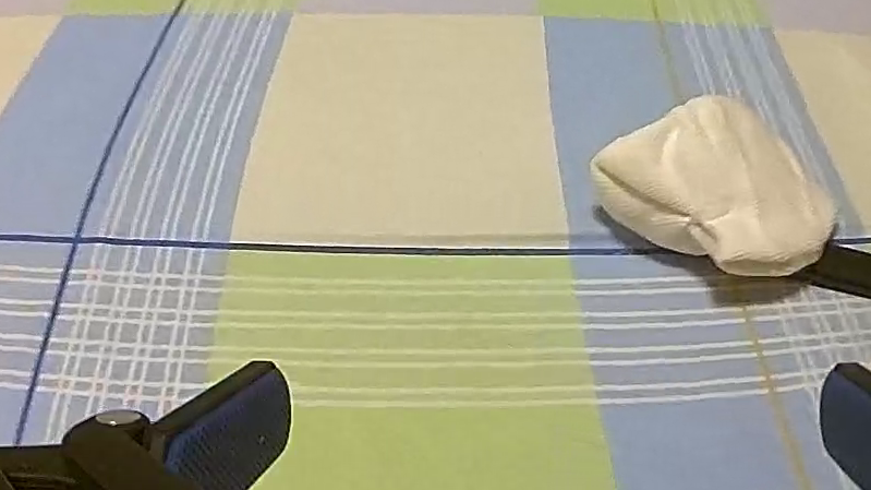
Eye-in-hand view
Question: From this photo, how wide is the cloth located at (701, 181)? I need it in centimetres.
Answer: 8.6 cm

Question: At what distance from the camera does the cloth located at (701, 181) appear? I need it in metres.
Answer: 0.330 m

